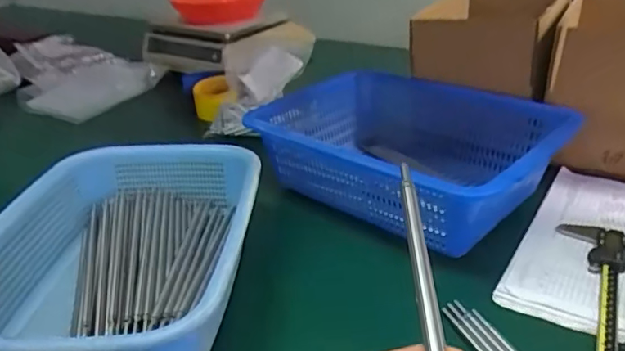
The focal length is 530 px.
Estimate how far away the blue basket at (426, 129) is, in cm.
69.0
